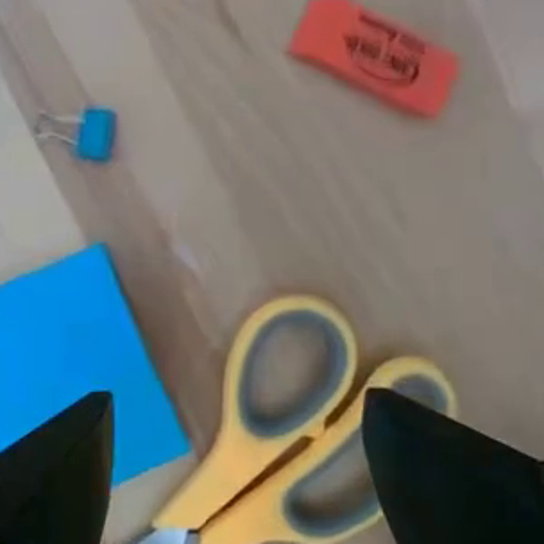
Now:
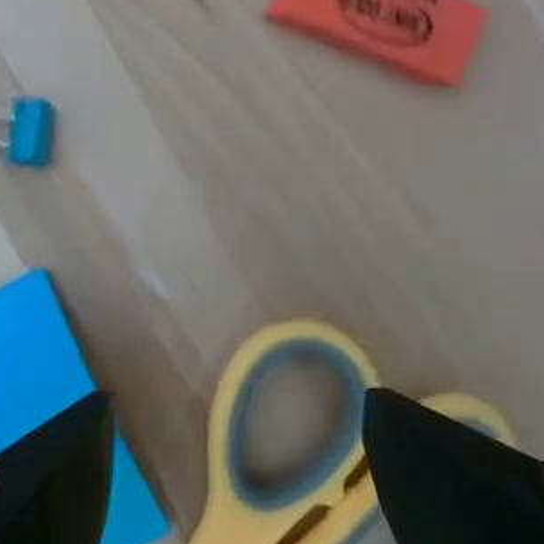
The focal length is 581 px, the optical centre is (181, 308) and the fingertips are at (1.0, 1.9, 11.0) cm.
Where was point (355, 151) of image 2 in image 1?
[351, 163]
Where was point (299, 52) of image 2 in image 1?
[313, 81]
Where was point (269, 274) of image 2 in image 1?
[277, 255]
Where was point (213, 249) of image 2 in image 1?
[236, 233]
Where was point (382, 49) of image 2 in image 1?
[378, 86]
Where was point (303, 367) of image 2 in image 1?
[299, 330]
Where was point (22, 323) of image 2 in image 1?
[82, 287]
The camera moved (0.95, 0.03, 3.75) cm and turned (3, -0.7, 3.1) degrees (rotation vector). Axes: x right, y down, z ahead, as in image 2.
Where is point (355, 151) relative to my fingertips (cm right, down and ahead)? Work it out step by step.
In image 1: (351, 163)
Lens distortion: small
Corrected for the turn = (351, 163) rotated by (-3, 0.7, -3.1) degrees = (349, 185)
Parallax in y = 185 - 151 = 34 px
Pixels from centre = 185 - 308 = -123 px
Depth = (focal length × move down - pixels from centre × move ahead) / parallax = (581 × 0.03 - (-123) × 3.75) / 34 = (17.43 - (-461.25)) / 34 = 478.68 / 34 = 14.1 cm
Right of the camera = (x - centre x) × depth / focal length = (355 - 181) × 14.1 / 581 = 4.2 cm
Down from the camera = (y - centre y) × depth / focal length = (151 - 308) × 14.1 / 581 = -3.8 cm
Offset = (right, down, depth) - fingertips = (4.2, -3.8, 14.1) - (1.0, 1.9, 11.0) = (3.2, -5.7, 3.1) cm
Would closing now pinch that exact spot? no
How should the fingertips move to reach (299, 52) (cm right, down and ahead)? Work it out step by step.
In image 1: (313, 81)
Lens distortion: small
Corrected for the turn = (313, 81) rotated by (-3, 0.7, -3.1) degrees = (306, 108)
Parallax in y = 108 - 52 = 56 px
Pixels from centre = 108 - 308 = -200 px
Depth = (focal length × move down - pixels from centre × move ahead) / parallax = (581 × 0.03 - (-200) × 3.75) / 56 = (17.43 - (-750)) / 56 = 767.43 / 56 = 13.7 cm
Right of the camera = (x - centre x) × depth / focal length = (299 - 181) × 13.7 / 581 = 2.8 cm
Down from the camera = (y - centre y) × depth / focal length = (52 - 308) × 13.7 / 581 = -6.0 cm
Offset = (right, down, depth) - fingertips = (2.8, -6.0, 13.7) - (1.0, 1.9, 11.0) = (1.8, -7.9, 2.7) cm
Would closing now pinch that exact spot? no
